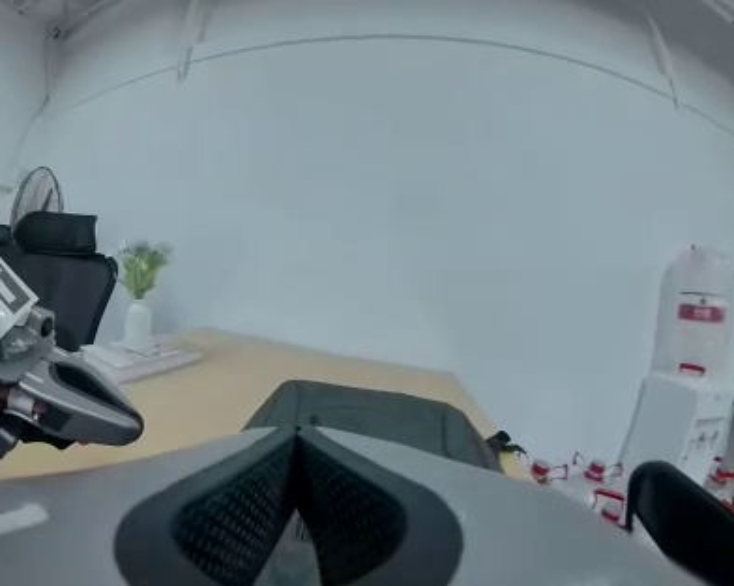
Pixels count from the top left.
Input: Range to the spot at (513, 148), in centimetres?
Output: about 95 cm
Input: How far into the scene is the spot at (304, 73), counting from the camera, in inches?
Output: about 40 in
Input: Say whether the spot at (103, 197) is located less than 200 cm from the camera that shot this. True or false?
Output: true
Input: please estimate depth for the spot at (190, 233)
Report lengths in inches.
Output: about 41 in
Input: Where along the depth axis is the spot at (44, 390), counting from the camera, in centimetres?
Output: about 11 cm
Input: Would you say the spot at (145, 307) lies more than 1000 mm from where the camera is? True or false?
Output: false
